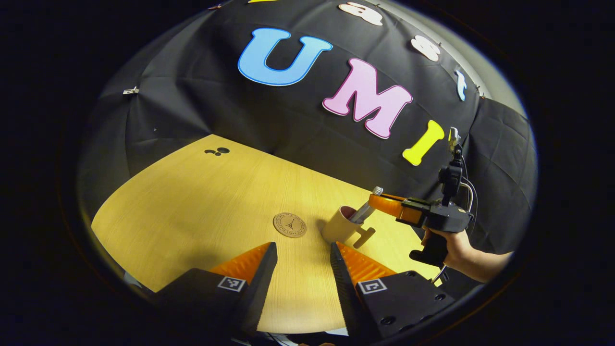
Query: What's the depth to the surface at (333, 87)? Roughly is fine.
Result: 0.51 m.
Query: What's the depth to the desktop at pixel (192, 202)? Roughly is fine.
Result: 0.28 m.
Query: What's the depth to the cup at pixel (338, 228)? Roughly is fine.
Result: 0.35 m.
Query: What's the depth to the surface at (297, 92)? Roughly is fine.
Result: 0.52 m.
Query: What's the depth to the surface at (317, 290)? Roughly is fine.
Result: 0.22 m.
Query: What's the depth to the surface at (339, 213)? Roughly is fine.
Result: 0.35 m.
Query: In terms of depth, which comes first from the camera: the surface at (235, 104) or the surface at (188, 216)?
Result: The surface at (188, 216).
